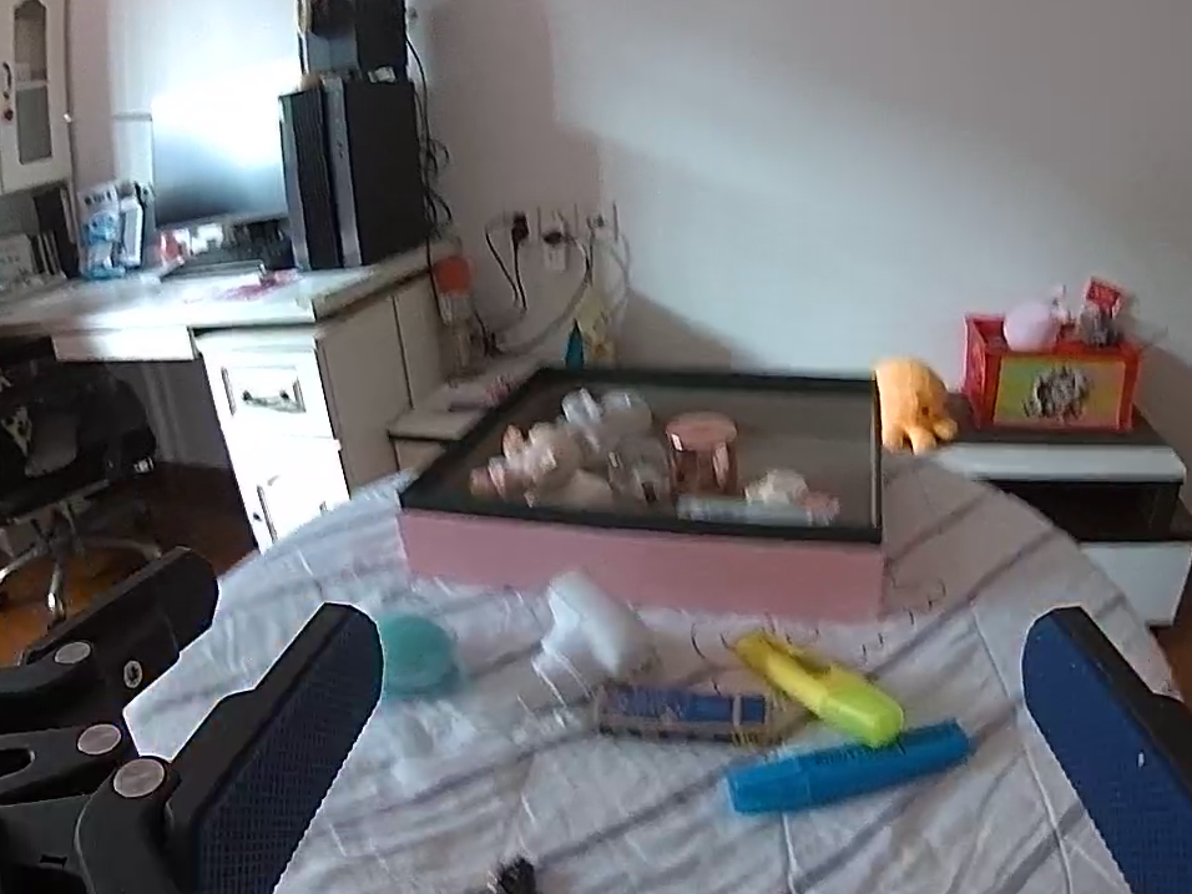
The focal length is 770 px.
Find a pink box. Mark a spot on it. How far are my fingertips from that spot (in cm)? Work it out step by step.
Where the fingertips would meet: at (703, 609), depth ~ 12.9 cm
Pink box: at (804, 423), depth ~ 59.9 cm
Ahead = object depth - fingertip depth = 59.9 - 12.9 = 47.0 cm
Right of the fingertips ~ 8.3 cm
Down from the fingertips ~ -1.6 cm
Straight-line distance = sqrt(ahead**2 + right**2 + down**2) = sqrt(47.0**2 + 8.3**2 + (-1.6)**2) = 47.8 cm
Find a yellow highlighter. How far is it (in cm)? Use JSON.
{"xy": [824, 687], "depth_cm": 31.0}
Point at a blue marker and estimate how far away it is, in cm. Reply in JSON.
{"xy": [838, 772], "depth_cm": 27.7}
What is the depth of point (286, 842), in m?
0.071
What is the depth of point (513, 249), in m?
1.598
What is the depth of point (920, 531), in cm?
46.8
